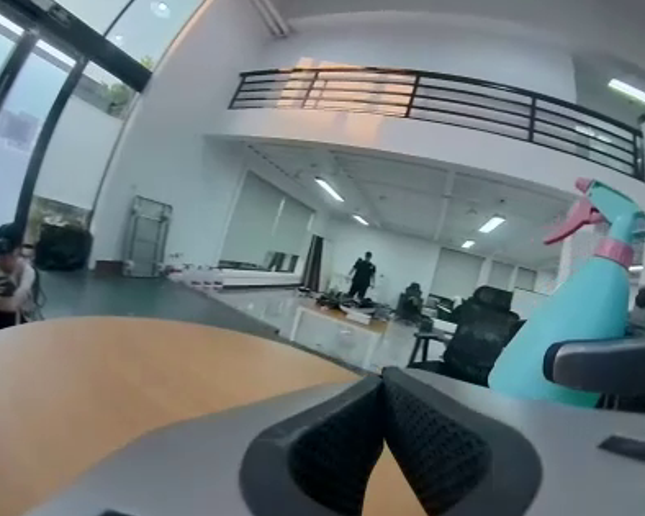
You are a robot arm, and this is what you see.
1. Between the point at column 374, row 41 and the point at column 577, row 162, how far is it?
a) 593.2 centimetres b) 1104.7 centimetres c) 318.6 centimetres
c
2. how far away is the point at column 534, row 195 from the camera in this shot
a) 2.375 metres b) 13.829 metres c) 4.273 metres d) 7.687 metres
a
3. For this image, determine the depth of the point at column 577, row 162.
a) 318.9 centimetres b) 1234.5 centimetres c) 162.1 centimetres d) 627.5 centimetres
c
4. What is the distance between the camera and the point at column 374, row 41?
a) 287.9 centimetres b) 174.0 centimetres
a
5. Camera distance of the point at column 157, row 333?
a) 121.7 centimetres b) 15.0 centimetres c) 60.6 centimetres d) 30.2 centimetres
c
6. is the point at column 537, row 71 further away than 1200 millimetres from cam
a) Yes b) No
a
